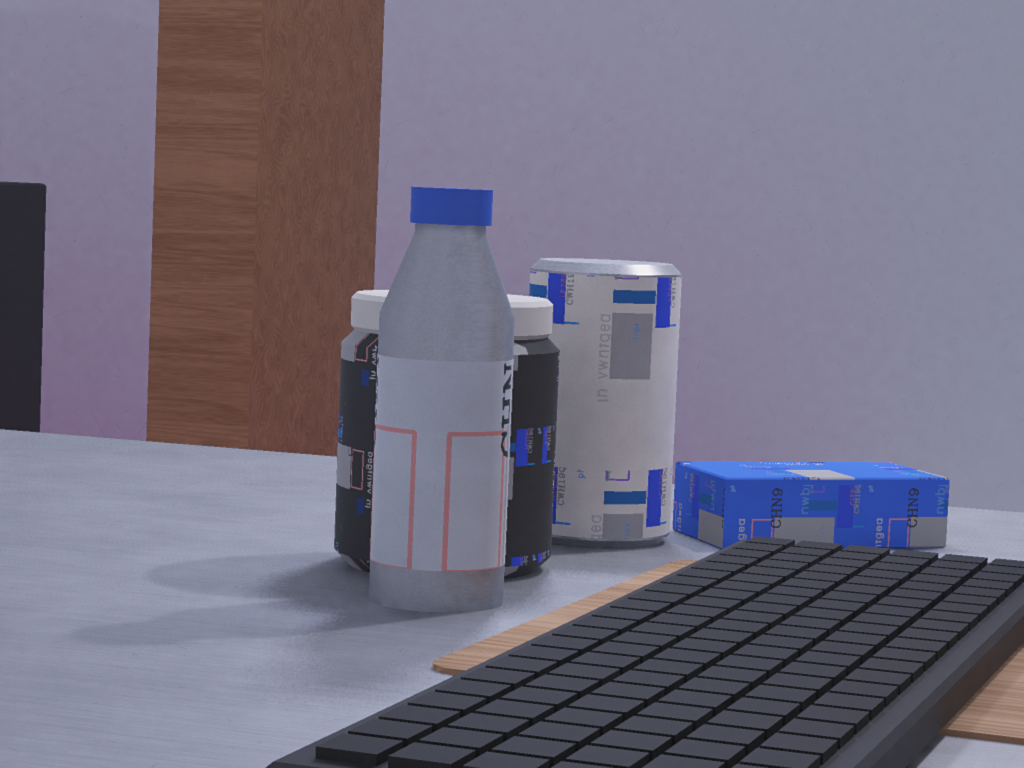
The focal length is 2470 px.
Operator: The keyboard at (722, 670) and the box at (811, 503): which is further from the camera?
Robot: the box
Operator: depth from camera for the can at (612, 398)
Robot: about 1047 mm
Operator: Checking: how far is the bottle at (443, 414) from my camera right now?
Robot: about 881 mm
